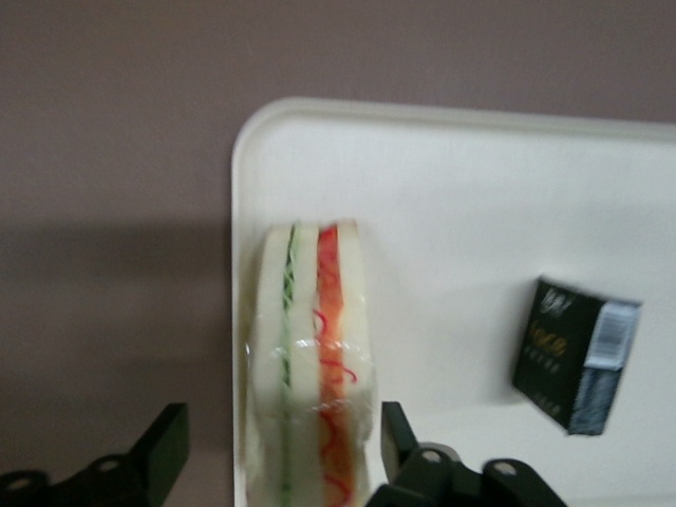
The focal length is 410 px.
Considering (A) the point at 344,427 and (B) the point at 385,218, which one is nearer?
(A) the point at 344,427

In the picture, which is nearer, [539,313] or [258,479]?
[258,479]

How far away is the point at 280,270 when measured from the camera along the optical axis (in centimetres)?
18.6

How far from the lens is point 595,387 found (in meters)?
0.208

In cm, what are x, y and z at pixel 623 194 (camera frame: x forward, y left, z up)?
(25.3, -17.6, 4.0)

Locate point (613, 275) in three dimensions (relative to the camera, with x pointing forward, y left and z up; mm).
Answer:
(260, -174, -10)

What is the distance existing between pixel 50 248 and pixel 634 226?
1.122 ft

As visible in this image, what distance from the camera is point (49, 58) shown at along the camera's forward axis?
202 mm

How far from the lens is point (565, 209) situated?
0.817 feet

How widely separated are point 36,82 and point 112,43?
0.138 feet

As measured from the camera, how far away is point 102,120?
0.209m

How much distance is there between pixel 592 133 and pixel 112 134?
0.271 meters

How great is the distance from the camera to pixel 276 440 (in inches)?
6.26

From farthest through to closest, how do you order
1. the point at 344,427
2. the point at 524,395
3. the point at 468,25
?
the point at 524,395, the point at 468,25, the point at 344,427

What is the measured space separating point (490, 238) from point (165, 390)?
0.689 feet

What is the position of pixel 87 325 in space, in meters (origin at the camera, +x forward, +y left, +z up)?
(0.223, 0.139, -0.037)

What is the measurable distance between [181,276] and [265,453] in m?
0.110

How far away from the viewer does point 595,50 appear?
9.40 inches

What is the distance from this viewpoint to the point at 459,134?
234 mm

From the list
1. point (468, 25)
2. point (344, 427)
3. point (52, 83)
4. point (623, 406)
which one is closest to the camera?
point (344, 427)

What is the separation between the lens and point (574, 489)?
0.281 meters

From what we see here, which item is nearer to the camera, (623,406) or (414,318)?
(414,318)

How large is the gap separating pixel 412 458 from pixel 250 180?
0.162m
